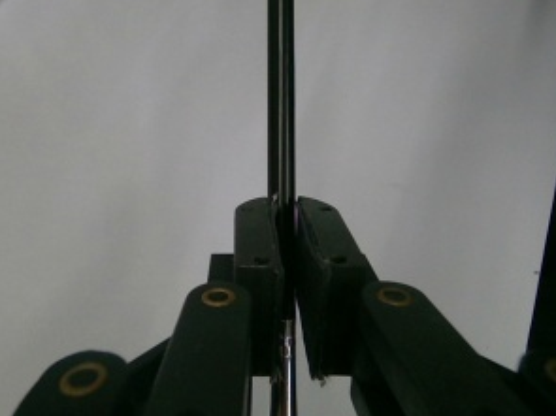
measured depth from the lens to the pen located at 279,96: 9.2 centimeters.
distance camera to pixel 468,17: 23.9 centimeters.
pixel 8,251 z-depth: 16.6 centimeters.
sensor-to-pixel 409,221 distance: 19.5 centimeters.
